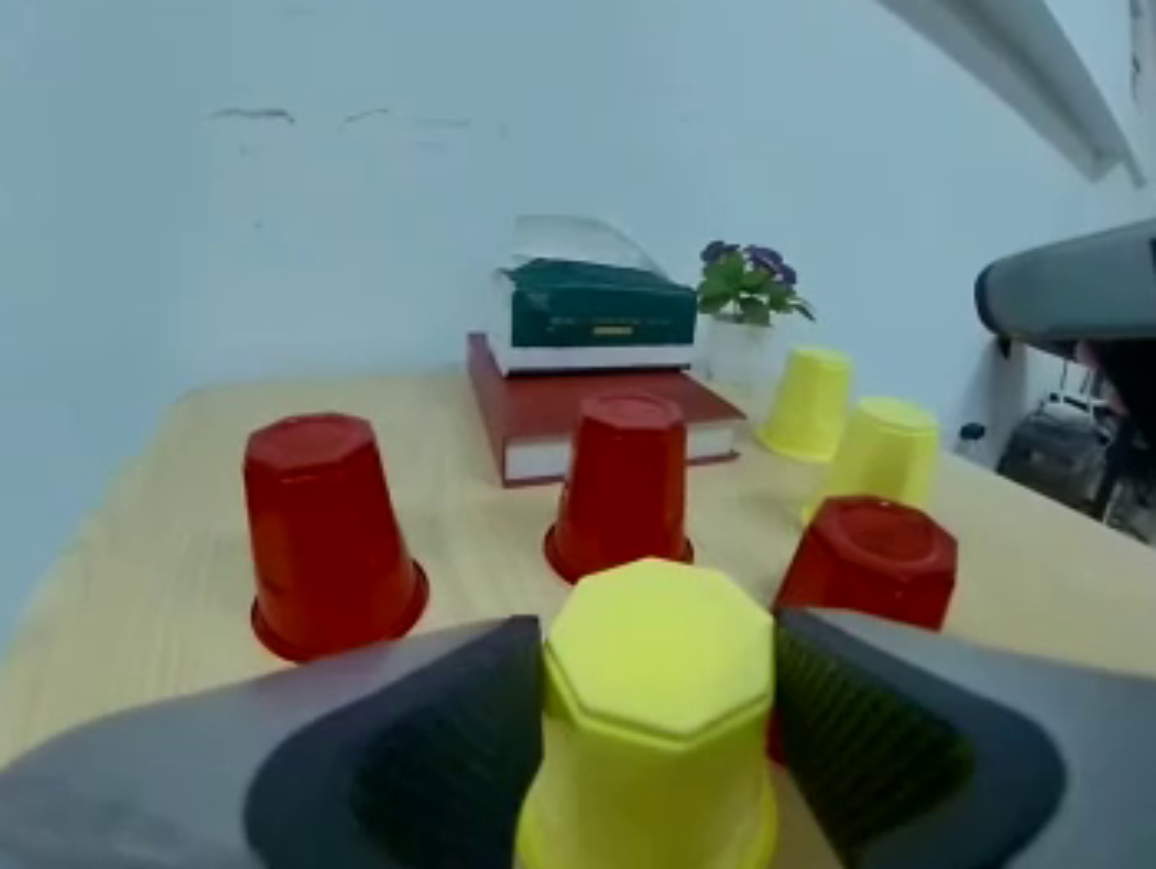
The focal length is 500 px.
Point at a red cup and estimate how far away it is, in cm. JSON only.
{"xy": [619, 507], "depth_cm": 20.3}
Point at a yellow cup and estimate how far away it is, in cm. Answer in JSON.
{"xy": [649, 817], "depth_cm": 7.7}
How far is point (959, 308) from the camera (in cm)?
107.8
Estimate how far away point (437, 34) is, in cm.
40.5
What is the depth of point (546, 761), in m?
0.086
